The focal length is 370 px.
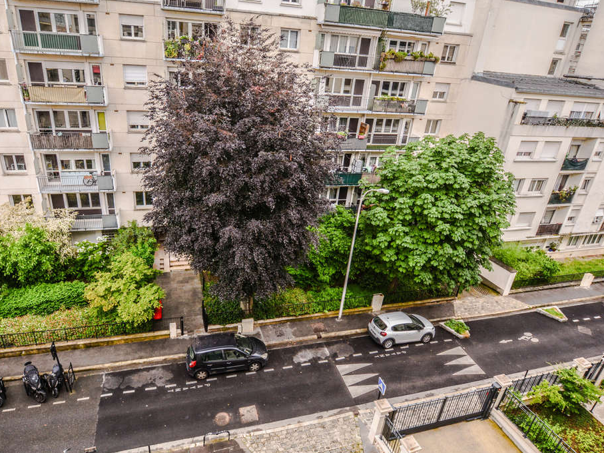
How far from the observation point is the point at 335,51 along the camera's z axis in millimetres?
25766

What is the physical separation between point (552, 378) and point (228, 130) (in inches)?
634

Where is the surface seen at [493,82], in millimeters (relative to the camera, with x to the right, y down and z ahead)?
(13069, -9955, 26654)

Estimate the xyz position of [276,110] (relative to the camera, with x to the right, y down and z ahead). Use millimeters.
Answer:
(-1128, -4917, 15633)

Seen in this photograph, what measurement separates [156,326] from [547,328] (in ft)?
75.2

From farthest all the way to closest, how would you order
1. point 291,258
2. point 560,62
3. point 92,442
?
1. point 560,62
2. point 291,258
3. point 92,442

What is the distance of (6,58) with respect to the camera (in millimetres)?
19478

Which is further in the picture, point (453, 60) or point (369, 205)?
point (453, 60)

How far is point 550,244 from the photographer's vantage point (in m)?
32.9

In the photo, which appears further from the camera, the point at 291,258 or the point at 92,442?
the point at 291,258

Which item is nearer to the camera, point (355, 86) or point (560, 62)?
point (355, 86)

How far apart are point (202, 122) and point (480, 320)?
66.1ft

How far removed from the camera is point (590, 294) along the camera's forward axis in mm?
28260

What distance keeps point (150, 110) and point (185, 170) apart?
3.83 metres

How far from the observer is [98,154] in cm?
2302

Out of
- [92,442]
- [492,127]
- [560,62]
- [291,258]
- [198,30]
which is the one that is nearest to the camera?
[92,442]

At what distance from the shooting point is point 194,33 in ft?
72.3

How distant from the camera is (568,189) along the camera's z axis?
30.2m

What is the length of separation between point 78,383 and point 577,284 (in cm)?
3295

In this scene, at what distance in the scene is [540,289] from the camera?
27.8 m

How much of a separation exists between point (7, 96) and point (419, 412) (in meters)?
26.4

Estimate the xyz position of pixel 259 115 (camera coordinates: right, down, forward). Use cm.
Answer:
(-185, -469, 1546)

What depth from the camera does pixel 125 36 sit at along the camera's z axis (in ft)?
69.0
